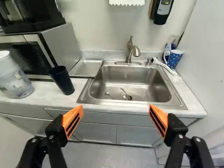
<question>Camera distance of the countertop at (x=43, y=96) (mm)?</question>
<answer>497 mm</answer>
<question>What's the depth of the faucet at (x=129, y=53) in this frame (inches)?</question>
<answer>25.9 in</answer>
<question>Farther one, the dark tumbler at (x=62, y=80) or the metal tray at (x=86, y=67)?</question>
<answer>the metal tray</answer>
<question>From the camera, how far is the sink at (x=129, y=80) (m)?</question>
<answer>0.812 m</answer>
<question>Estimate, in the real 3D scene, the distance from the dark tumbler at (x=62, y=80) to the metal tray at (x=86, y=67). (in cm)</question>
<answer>32.4 cm</answer>
